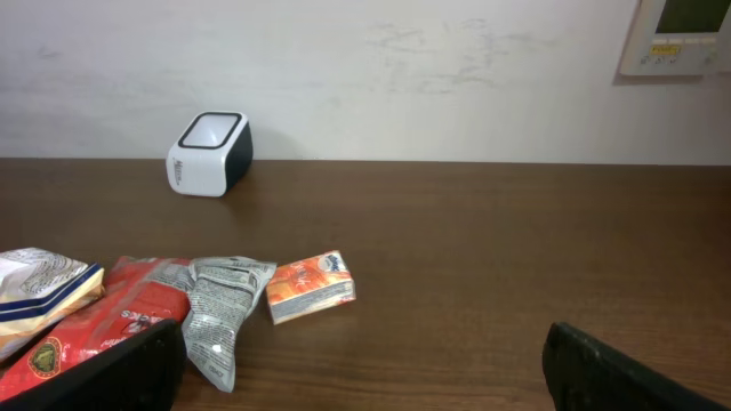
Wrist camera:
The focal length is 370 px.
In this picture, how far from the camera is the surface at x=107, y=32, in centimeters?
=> Around 55.4 centimeters
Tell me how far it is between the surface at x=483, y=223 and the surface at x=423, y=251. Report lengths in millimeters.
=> Around 99 millimeters
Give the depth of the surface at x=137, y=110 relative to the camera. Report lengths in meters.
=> Around 0.611 meters
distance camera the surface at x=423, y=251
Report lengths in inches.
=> Around 15.9 inches
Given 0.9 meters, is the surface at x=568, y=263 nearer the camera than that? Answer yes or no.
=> Yes
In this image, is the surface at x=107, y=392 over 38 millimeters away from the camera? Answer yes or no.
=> Yes
